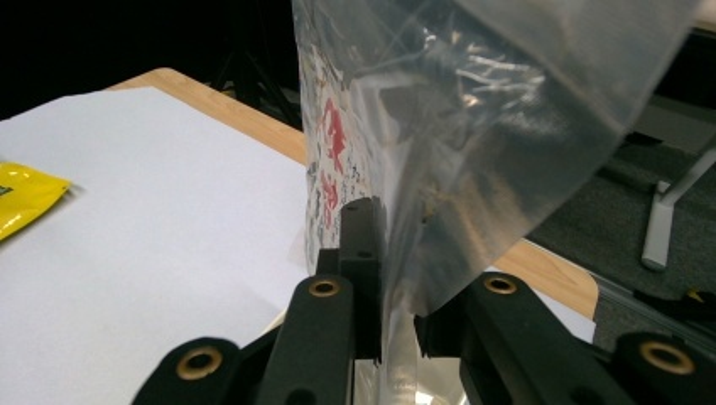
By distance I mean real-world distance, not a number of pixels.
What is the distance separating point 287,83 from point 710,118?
170.0cm

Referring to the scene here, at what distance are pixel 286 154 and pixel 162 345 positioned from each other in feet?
0.979

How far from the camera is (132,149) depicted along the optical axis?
500 mm

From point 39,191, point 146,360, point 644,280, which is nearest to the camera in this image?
point 146,360

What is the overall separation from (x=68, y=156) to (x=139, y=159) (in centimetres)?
9.2

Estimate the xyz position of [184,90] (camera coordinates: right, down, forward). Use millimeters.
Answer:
(-302, -197, 639)

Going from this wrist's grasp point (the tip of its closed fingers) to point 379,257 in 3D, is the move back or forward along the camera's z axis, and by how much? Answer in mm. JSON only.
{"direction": "back", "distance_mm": 31}

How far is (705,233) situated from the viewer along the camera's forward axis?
4.690 feet

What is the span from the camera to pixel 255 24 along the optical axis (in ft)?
5.107

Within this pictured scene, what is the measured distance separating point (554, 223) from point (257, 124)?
125.4 centimetres

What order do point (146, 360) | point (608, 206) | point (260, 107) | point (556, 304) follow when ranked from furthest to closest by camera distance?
1. point (260, 107)
2. point (608, 206)
3. point (556, 304)
4. point (146, 360)

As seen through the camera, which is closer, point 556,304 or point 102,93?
point 556,304

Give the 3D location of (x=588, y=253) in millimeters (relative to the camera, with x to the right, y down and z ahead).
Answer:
(834, 186, 1317)

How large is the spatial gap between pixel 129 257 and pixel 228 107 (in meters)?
0.319

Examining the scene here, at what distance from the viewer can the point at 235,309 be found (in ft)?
1.146

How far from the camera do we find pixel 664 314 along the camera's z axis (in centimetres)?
114.6

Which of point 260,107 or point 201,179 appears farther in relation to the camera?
point 260,107

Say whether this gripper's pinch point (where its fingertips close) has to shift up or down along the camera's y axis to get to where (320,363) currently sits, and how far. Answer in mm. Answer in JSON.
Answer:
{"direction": "down", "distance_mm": 17}

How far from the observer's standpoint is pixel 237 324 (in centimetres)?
33.9

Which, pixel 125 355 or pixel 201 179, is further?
pixel 201 179

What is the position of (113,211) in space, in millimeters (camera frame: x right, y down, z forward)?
(-282, 11, 422)

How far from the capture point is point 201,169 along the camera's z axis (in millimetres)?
482

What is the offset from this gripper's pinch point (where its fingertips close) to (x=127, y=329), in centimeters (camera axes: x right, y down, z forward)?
(-21.6, 10.8, 21.6)

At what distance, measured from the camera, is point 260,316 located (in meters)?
0.347

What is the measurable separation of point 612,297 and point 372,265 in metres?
1.420

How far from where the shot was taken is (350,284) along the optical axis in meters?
0.075

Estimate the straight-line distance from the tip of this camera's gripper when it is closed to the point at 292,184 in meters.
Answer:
0.373
